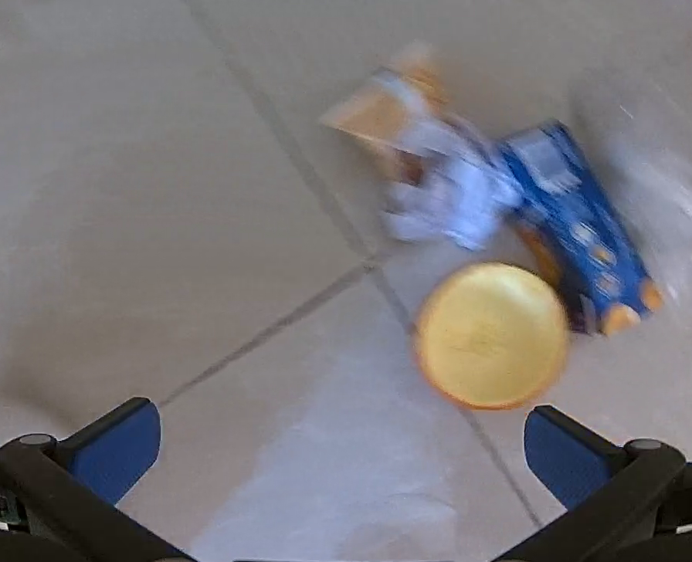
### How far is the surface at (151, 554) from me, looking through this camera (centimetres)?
6 centimetres

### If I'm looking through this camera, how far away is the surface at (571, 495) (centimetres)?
10 centimetres

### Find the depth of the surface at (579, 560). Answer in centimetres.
5 centimetres

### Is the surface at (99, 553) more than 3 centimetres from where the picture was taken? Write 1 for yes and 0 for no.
1

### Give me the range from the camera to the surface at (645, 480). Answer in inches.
3 inches

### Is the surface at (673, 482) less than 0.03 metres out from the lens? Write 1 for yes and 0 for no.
0

